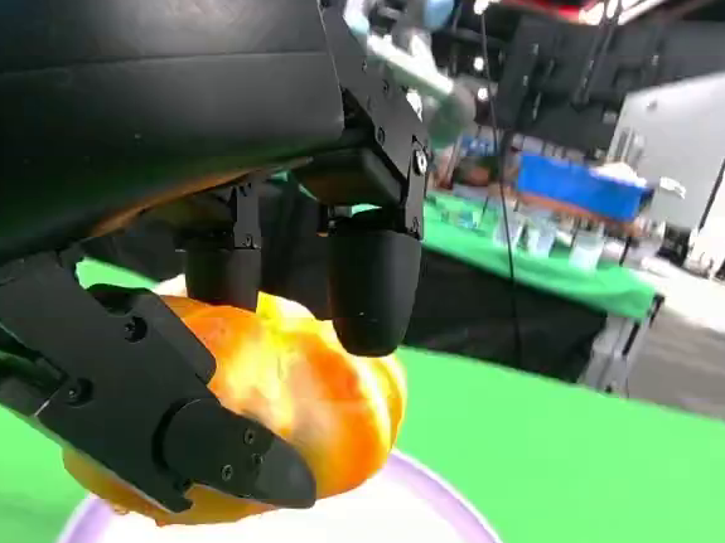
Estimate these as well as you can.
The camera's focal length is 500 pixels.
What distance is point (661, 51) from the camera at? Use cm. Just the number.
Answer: 217.5
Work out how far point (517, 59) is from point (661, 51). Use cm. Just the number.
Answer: 59.9
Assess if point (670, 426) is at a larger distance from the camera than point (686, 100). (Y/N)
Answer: N.
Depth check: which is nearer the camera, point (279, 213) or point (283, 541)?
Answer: point (283, 541)
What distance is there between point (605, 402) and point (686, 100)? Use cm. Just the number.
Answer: 107.9
